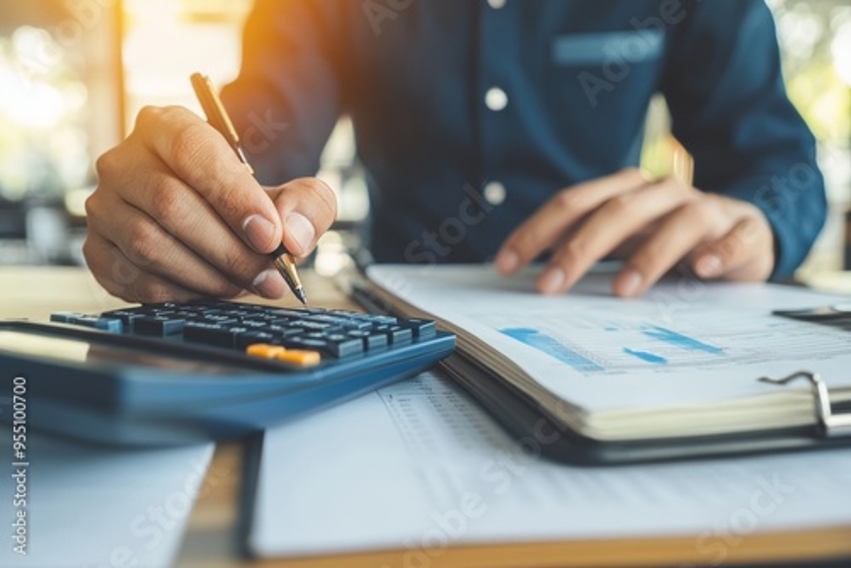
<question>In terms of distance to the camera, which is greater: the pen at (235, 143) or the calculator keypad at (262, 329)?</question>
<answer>The pen</answer>
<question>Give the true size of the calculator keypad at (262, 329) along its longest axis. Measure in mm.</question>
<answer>149mm</answer>
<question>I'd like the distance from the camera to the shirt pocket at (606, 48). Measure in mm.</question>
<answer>907mm</answer>
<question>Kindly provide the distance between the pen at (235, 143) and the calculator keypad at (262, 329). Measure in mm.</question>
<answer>168mm</answer>
